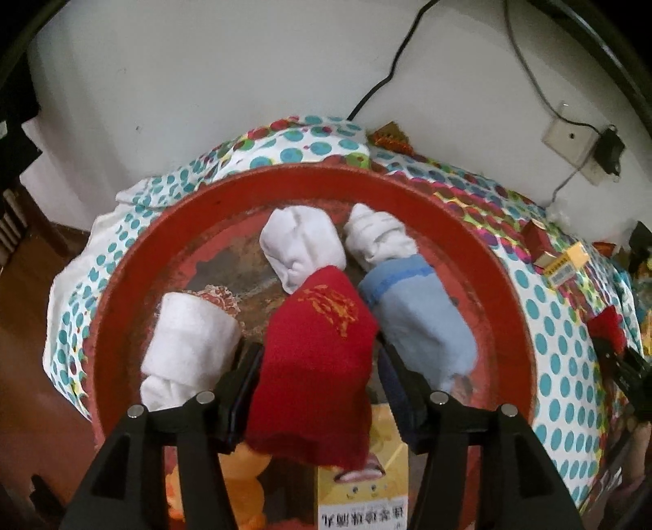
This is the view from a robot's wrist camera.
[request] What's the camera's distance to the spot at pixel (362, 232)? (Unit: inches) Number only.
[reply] 7.1
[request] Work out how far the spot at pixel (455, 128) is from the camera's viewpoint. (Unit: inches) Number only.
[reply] 10.7
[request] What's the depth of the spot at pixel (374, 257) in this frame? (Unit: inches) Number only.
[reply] 6.9
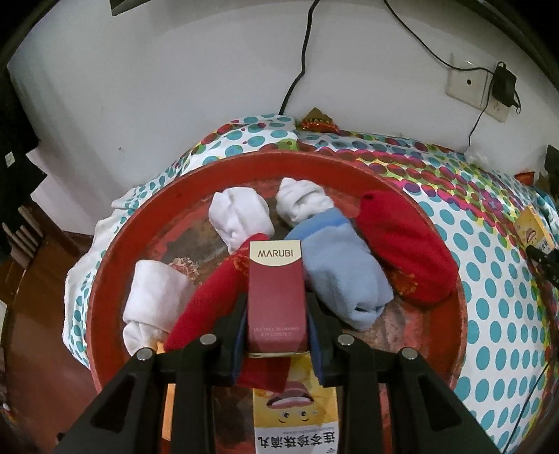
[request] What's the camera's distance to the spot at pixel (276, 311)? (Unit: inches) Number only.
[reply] 3.8
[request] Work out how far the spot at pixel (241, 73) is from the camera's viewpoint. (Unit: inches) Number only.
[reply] 10.9
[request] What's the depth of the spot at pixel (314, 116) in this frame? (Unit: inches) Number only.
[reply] 12.6
